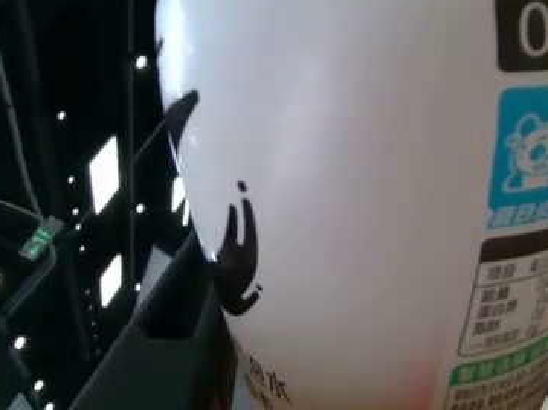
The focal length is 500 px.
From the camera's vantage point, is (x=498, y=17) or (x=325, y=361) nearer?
(x=498, y=17)

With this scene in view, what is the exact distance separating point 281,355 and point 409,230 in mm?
30

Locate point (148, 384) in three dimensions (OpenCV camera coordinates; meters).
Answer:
(-0.018, 0.026, 0.077)

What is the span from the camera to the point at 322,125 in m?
0.055

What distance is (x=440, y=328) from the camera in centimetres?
6.4

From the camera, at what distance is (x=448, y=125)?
2.04 inches

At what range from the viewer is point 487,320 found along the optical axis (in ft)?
0.210

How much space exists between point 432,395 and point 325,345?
0.018 m

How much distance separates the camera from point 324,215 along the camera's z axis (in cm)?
6.0

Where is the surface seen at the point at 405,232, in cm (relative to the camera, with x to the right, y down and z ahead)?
(1.6, 0.3, 5.8)

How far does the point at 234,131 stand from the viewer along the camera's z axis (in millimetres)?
61

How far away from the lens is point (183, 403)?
0.074 meters

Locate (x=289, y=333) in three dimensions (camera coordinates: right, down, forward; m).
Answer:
(0.002, 0.018, 0.072)

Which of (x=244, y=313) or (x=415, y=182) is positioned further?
(x=244, y=313)

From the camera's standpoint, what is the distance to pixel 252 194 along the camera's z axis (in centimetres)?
6.4

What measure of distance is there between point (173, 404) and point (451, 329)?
0.040 meters

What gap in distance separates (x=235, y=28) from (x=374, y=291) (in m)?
0.036

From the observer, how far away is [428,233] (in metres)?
0.058

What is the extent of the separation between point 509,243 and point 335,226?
0.070 ft
